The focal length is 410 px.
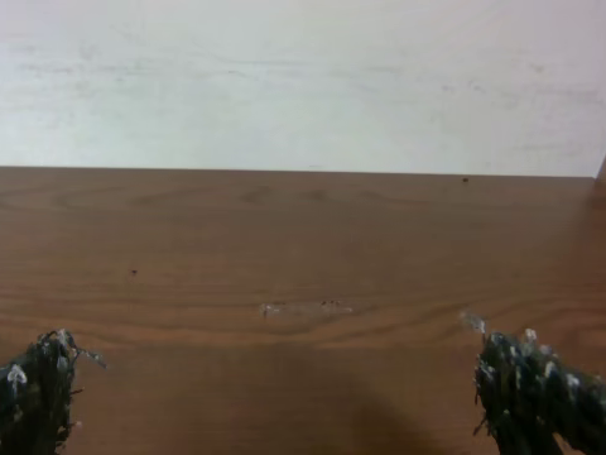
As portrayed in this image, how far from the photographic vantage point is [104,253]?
15.92 inches

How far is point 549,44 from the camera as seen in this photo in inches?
22.79

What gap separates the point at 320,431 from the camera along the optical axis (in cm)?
26.6

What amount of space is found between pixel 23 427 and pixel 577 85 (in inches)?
28.97

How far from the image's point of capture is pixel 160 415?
262mm

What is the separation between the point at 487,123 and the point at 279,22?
336 mm

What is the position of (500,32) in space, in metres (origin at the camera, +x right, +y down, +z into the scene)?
(0.259, -0.258, 0.562)

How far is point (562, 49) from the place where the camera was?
1.920ft

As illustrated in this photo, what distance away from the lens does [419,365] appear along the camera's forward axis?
322 millimetres

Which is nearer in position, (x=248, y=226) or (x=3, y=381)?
(x=3, y=381)

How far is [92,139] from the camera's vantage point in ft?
1.84

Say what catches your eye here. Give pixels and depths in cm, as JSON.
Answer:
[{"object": "pale wall", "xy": [244, 76], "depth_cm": 54.6}]

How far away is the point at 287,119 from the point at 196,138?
13.3 cm

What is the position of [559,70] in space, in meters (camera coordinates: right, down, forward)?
(0.354, -0.218, 0.598)

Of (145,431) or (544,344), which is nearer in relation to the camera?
(145,431)

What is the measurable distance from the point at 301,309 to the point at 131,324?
0.14 meters

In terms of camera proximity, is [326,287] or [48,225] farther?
[48,225]

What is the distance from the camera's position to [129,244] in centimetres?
42.4
